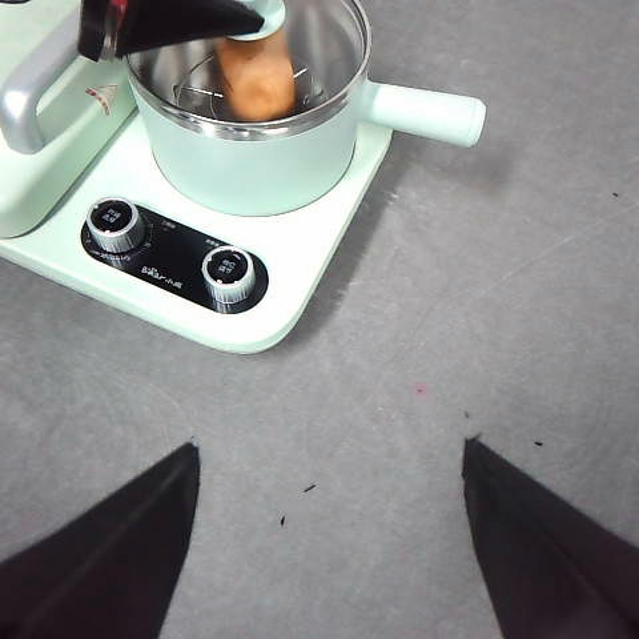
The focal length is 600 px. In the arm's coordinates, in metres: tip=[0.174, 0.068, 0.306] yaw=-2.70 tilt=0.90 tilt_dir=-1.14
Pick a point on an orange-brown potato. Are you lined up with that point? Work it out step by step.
Orange-brown potato: at (256, 79)
Going straight down, the gripper lands at: (324, 598)
Gap right in the image ≈ -0.047 m
Gap up in the image ≈ 0.287 m
Image right, in the arm's axes = (cos(yaw), sin(yaw)) = (cos(-2.70), sin(-2.70)) = (-0.904, -0.427)
Image up, in the arm's axes = (-sin(yaw), cos(yaw)) = (0.427, -0.904)
Move = gap right × image right + gap up × image up = -0.047 × (-0.904, -0.427) + 0.287 × (0.427, -0.904) = (0.165, -0.239) m
Goal = tip + move = (0.174, 0.068) + (0.165, -0.239) = (0.339, -0.171) m
Distance to move = √(0.165² + (-0.239)²) = 0.290 m
Lined up (within 0.02 m)? 0.290 ≥ 0.02, so no
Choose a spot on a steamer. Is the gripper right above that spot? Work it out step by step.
Steamer: at (253, 147)
Going straight down, the gripper lands at: (324, 598)
Gap right in the image ≈ -0.046 m
Gap up in the image ≈ 0.235 m
Image right, in the arm's axes = (cos(yaw), sin(yaw)) = (cos(-2.70), sin(-2.70)) = (-0.904, -0.427)
Image up, in the arm's axes = (-sin(yaw), cos(yaw)) = (0.427, -0.904)
Move = gap right × image right + gap up × image up = -0.046 × (-0.904, -0.427) + 0.235 × (0.427, -0.904) = (0.142, -0.193) m
Goal = tip + move = (0.174, 0.068) + (0.142, -0.193) = (0.316, -0.125) m
Distance to move = √(0.142² + (-0.193)²) = 0.240 m
Lined up (within 0.02 m)? 0.240 ≥ 0.02, so no
